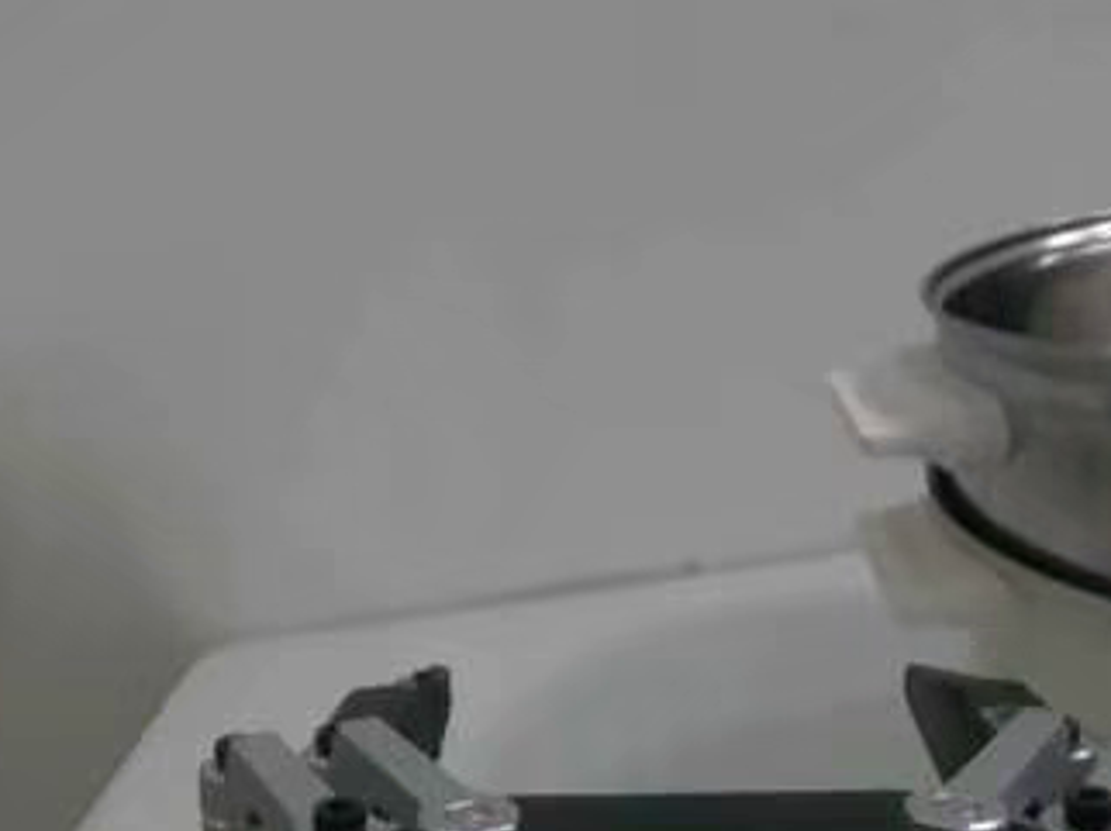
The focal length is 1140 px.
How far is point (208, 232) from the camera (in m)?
0.657
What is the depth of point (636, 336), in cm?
68.5
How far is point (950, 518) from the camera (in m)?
0.382
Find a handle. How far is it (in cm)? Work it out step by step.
Position in the image: (922, 412)
Edge pixels: (840, 405), (1002, 405)
Apparent size = 1002 - 840 = 162 px
True size ≈ 5.4 cm
Distance from the camera = focal length × true size / apparent size = 1140 × 5.4 / 162 = 38.0 cm
